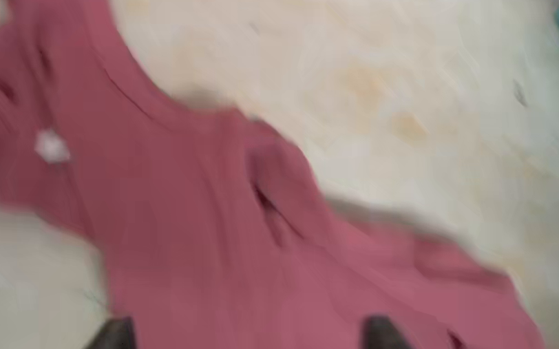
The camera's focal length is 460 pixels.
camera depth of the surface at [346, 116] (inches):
14.1
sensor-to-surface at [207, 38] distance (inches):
13.1
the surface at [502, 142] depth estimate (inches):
16.2
